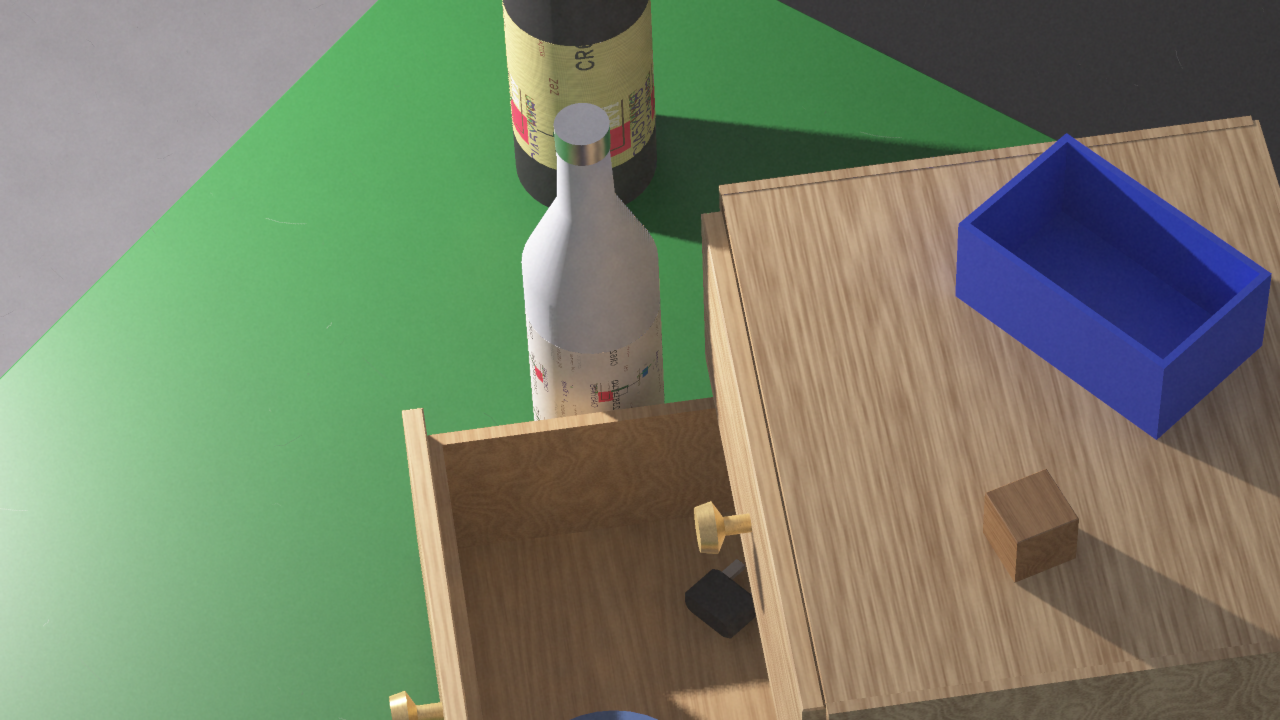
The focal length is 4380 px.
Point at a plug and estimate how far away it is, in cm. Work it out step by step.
Pixel: (722, 601)
Edges: (706, 575), (747, 622)
Size in pixels = √((747 - 706)² + (622 - 575)²) = 62 px
Real size ≈ 3.7 cm
Distance from the camera = focal length × real size / size in pixels = 4380 × 3.7 / 62 = 261.4 cm
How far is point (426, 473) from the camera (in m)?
2.409
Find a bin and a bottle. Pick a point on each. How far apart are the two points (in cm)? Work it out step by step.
Bin: at (1112, 285), depth ≈ 228.7 cm
Bottle: at (591, 285), depth ≈ 240.1 cm
Gap in the image plane ≈ 27.3 cm
Depth gap = 240.1 - 228.7 = 11.4 cm
Distance = √(gap in the image plane² + depth gap²) = √(27.3² + 11.4²) = 29.6 cm
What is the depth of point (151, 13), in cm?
402.6
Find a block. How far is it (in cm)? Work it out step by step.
Pixel: (1030, 525)
Edges: (1013, 482), (1048, 568)
Size in pixels = √((1048 - 1013)² + (568 - 482)²) = 93 px
Real size ≈ 4.7 cm
Distance from the camera = focal length × real size / size in pixels = 4380 × 4.7 / 93 = 221.4 cm
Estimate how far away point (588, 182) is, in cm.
235.7
